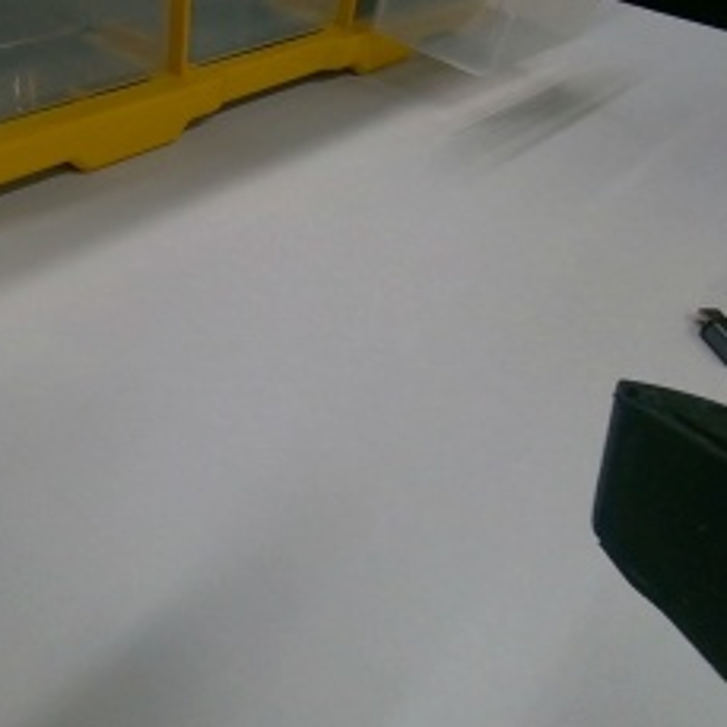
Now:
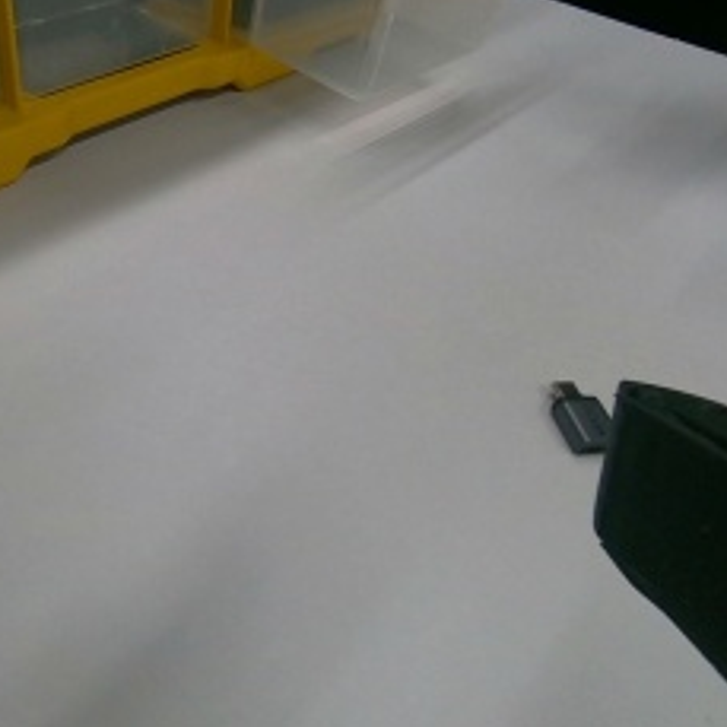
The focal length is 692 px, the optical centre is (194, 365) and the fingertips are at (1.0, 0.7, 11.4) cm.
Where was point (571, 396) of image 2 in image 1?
[719, 320]
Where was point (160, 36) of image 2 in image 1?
[290, 21]
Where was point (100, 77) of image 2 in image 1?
[246, 52]
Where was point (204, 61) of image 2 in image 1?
[333, 43]
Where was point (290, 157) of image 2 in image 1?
[412, 128]
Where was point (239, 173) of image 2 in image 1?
[372, 139]
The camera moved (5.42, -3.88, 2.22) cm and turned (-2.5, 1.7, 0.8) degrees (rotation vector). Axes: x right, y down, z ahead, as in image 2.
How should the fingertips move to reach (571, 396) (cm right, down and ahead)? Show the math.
Same point in image 1: (719, 320)
Lens distortion: small
Corrected for the turn = (719, 320) rotated by (2.5, -1.7, -0.8) degrees = (688, 284)
Parallax in x = 688 - 571 = 117 px
Pixels from centre = 688 - 194 = 494 px
Depth = (focal length · move right - pixels from centre · move ahead) / parallax = (692 · 5.42 - 494 · 2.22) / 117 = (3750.64 - 1096.68) / 117 = 2653.96 / 117 = 22.7 cm
Right of the camera = (x - centre x) · depth / focal length = (571 - 194) · 22.7 / 692 = 12.4 cm
Down from the camera = (y - centre y) · depth / focal length = (396 - 365) · 22.7 / 692 = 1.0 cm
From the fingertips = (right, down, depth) - fingertips = (12.4, 1.0, 22.7) - (1.0, 0.7, 11.4) = (11.4, 0.3, 11.3) cm
Between the fingers? no
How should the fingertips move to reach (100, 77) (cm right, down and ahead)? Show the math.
Same point in image 1: (246, 52)
Lens distortion: small
Corrected for the turn = (246, 52) rotated by (2.5, -1.7, -0.8) degrees = (222, 15)
Parallax in x = 222 - 100 = 122 px
Pixels from centre = 222 - 194 = 28 px
Depth = (focal length · move right - pixels from centre · move ahead) / parallax = (692 · 5.42 - 28 · 2.22) / 122 = (3750.64 - 62.16) / 122 = 3688.48 / 122 = 30.2 cm
Right of the camera = (x - centre x) · depth / focal length = (100 - 194) · 30.2 / 692 = -4.1 cm
Down from the camera = (y - centre y) · depth / focal length = (77 - 365) · 30.2 / 692 = -12.6 cm
From the fingertips = (right, down, depth) - fingertips = (-4.1, -12.6, 30.2) - (1.0, 0.7, 11.4) = (-5.1, -13.3, 18.8) cm
Between the fingers? no
